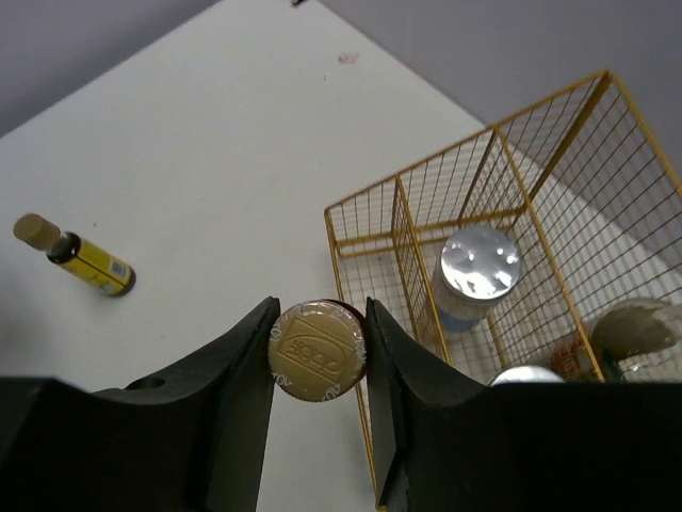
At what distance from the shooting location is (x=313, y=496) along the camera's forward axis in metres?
0.412

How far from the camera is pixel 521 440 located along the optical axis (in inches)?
1.30

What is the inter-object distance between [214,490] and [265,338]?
4.7 cm

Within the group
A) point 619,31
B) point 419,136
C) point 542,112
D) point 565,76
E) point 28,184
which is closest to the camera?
point 619,31

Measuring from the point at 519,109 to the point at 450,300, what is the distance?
314mm

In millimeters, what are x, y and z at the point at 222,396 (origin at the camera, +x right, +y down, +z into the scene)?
(-22, 24, 75)

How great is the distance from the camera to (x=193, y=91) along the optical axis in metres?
0.644

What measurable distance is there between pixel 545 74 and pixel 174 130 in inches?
19.61

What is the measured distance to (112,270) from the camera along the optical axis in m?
0.482

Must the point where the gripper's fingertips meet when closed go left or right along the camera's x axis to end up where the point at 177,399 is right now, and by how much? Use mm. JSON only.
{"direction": "left", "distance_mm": 17}

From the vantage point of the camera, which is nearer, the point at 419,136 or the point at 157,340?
the point at 157,340

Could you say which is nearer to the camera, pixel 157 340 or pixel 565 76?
pixel 565 76

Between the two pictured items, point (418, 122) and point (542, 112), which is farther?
point (418, 122)

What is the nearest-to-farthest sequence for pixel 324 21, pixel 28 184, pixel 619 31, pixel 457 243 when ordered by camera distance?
pixel 457 243, pixel 619 31, pixel 28 184, pixel 324 21

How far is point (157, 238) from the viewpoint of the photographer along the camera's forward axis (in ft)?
1.794

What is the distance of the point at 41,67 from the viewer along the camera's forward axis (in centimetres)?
65.2

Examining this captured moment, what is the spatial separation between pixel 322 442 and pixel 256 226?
271mm

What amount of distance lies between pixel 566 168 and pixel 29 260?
69.9 centimetres

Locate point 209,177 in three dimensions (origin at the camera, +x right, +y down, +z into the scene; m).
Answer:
(-0.183, -0.117, 0.576)

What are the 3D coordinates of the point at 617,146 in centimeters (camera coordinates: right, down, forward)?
(26.1, -10.9, 39.0)

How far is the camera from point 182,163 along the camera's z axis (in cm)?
59.1

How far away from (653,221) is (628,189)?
45 millimetres

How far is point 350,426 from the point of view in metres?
0.435

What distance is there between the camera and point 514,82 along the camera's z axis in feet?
1.585

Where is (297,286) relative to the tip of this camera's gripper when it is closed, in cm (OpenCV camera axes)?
(-4.6, 1.2, 35.2)

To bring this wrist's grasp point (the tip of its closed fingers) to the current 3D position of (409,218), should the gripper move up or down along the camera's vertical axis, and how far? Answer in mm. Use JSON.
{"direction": "up", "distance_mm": 53}

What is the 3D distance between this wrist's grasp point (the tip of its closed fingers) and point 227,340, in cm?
5.2
